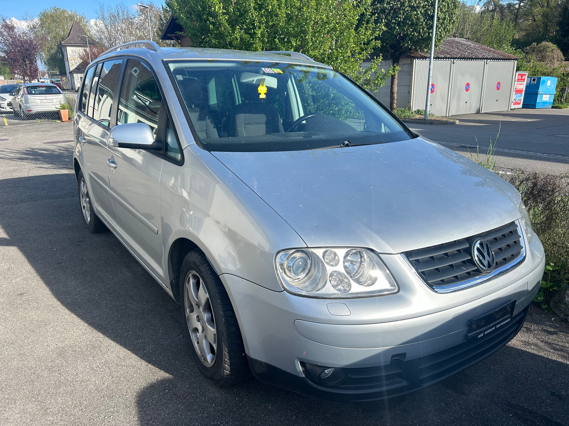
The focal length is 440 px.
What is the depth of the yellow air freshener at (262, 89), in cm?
327.3
